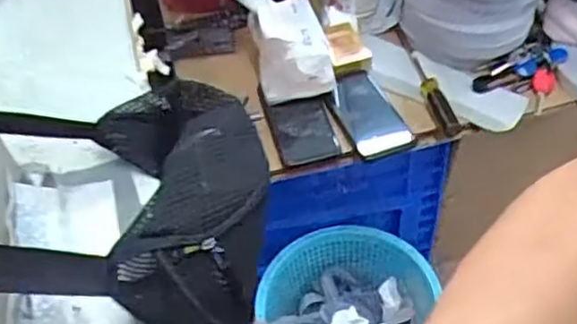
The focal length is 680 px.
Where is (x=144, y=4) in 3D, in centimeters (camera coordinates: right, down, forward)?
(-21.5, -23.6, 102.8)

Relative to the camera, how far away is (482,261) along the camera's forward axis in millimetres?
297

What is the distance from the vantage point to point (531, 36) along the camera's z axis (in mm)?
914

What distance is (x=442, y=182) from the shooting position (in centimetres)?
102.7

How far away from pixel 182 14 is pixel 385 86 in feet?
1.217

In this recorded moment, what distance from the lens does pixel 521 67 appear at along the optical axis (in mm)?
915

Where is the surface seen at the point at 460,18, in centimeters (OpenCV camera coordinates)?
(22.6, -18.8, 88.6)

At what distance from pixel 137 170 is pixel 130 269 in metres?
0.158

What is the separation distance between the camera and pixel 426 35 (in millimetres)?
927

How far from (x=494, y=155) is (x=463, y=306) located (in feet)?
2.568

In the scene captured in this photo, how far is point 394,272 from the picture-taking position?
1.076m

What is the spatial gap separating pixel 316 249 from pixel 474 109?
0.332 metres

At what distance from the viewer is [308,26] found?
2.908 ft

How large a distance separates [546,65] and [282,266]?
1.579ft

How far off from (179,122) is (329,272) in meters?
0.612

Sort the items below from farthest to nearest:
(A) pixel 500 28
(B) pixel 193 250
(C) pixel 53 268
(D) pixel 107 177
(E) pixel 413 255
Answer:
(E) pixel 413 255 > (A) pixel 500 28 > (D) pixel 107 177 > (B) pixel 193 250 > (C) pixel 53 268

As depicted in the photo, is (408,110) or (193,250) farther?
(408,110)

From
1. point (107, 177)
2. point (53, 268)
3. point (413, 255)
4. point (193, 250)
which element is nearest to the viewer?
point (53, 268)

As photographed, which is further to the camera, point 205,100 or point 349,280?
point 349,280

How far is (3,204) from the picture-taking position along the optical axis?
0.450 metres

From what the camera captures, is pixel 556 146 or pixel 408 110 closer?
pixel 408 110

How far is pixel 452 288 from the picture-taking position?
295 millimetres

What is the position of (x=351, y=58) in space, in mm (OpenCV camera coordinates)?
(87, -142, 937)
